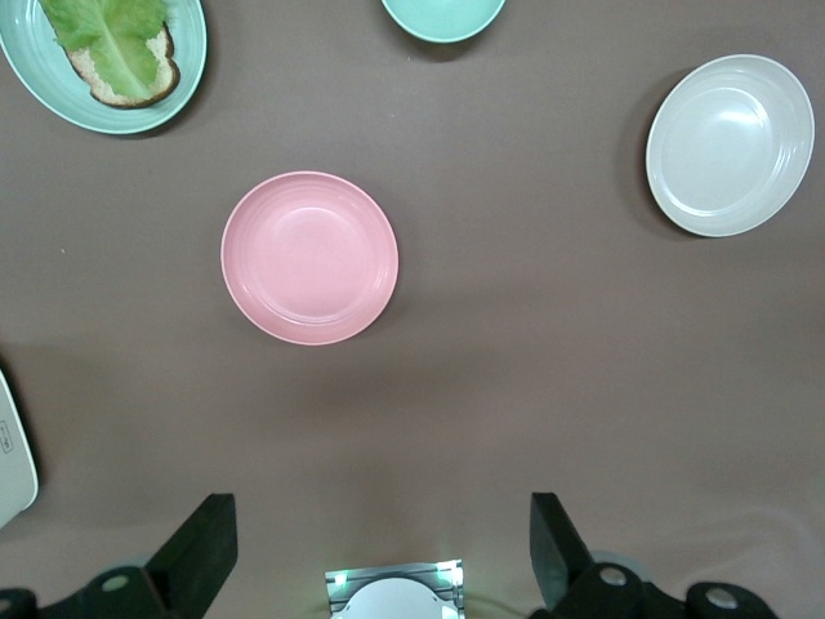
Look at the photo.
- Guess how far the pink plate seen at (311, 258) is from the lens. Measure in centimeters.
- 58.4 cm
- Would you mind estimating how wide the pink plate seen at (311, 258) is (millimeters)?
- 199 mm
